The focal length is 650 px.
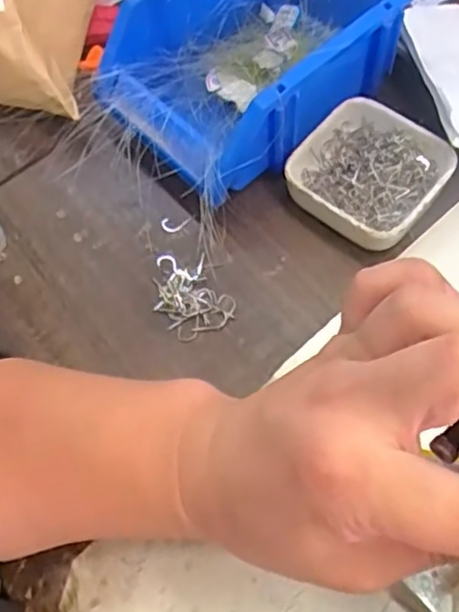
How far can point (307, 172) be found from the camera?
39.5 centimetres

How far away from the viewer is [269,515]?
0.225m

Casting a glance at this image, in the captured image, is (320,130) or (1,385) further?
(320,130)

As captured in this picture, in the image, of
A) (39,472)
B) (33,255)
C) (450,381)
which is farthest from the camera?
(33,255)

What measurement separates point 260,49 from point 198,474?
30.9 cm

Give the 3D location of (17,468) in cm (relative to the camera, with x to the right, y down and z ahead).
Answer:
(-8.6, 6.5, 27.3)

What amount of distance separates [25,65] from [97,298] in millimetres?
153

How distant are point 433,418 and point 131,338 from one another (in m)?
0.216

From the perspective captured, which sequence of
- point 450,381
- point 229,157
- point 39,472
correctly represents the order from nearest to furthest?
point 450,381
point 39,472
point 229,157

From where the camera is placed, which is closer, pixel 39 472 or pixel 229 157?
pixel 39 472

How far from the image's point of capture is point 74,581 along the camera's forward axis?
328 mm

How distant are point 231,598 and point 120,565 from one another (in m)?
0.056

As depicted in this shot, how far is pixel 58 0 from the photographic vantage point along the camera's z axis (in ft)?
1.391

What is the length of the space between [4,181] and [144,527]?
25.9 centimetres

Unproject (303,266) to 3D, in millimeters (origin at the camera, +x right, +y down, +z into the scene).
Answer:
(45, -24, 391)

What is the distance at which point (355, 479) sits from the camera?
0.651 ft

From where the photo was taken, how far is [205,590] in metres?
0.322

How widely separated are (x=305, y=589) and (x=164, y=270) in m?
0.188

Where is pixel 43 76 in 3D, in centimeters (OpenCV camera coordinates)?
(-11.6, -14.3, 40.1)

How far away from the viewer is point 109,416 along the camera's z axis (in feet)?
0.905

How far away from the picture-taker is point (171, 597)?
12.66 inches

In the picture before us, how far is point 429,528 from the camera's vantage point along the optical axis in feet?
0.638

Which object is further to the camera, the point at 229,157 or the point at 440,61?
the point at 440,61
